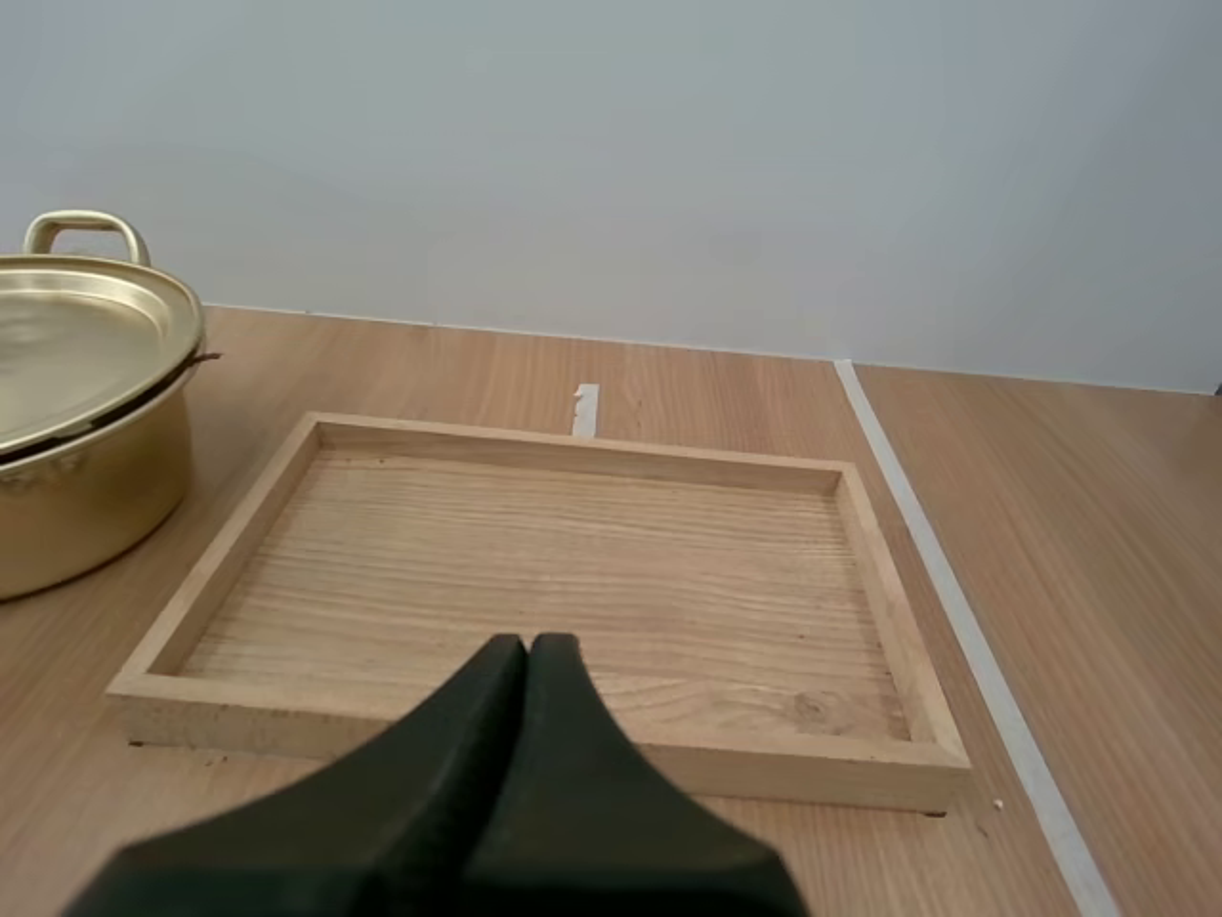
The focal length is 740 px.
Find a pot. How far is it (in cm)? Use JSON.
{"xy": [86, 449], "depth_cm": 25.2}
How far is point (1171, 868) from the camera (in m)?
0.227
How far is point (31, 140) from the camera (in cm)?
42.2
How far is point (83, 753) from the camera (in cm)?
22.6
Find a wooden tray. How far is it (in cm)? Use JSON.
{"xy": [575, 453], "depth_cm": 34.6}
